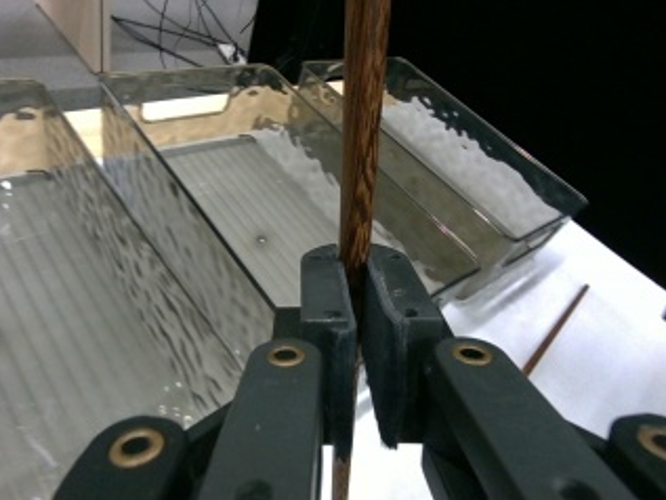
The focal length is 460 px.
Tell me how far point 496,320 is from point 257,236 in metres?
0.215

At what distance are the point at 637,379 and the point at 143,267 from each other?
412 millimetres

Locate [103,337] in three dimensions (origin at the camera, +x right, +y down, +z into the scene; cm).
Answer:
(-13.6, 5.2, 26.4)

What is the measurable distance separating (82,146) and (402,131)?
0.386m

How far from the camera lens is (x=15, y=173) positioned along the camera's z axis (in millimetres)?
321

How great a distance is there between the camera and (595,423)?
0.354 meters

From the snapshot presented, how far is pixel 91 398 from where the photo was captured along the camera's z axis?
0.239m

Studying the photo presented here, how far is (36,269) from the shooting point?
0.911ft

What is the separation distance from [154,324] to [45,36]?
6.072ft

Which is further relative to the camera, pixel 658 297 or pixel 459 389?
pixel 658 297

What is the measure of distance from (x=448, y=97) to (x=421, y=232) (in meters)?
0.231

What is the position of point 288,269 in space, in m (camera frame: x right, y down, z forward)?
(-0.034, 0.015, 0.349)

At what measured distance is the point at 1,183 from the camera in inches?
12.33

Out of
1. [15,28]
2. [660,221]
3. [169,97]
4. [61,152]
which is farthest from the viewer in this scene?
[15,28]

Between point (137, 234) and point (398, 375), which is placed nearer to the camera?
point (398, 375)

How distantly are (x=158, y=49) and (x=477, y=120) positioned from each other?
1703 millimetres

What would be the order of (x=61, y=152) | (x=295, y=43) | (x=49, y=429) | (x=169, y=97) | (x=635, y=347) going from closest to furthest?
(x=49, y=429), (x=61, y=152), (x=169, y=97), (x=635, y=347), (x=295, y=43)

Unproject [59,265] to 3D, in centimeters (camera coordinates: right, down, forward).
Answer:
(-17.6, 1.0, 28.5)

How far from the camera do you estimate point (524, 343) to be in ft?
1.266

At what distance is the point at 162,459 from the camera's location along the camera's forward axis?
0.174 ft

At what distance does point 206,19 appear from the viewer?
1.891 m

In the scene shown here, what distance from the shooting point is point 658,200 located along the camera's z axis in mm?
939

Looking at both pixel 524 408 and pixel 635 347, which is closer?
pixel 524 408
